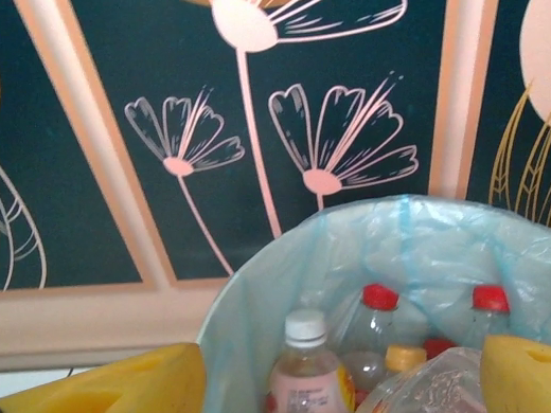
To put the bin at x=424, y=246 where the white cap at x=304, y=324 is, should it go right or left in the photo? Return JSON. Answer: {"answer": "left"}
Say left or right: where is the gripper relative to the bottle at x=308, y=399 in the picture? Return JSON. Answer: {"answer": "right"}
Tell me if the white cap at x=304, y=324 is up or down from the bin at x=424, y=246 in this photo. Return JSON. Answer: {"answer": "down"}
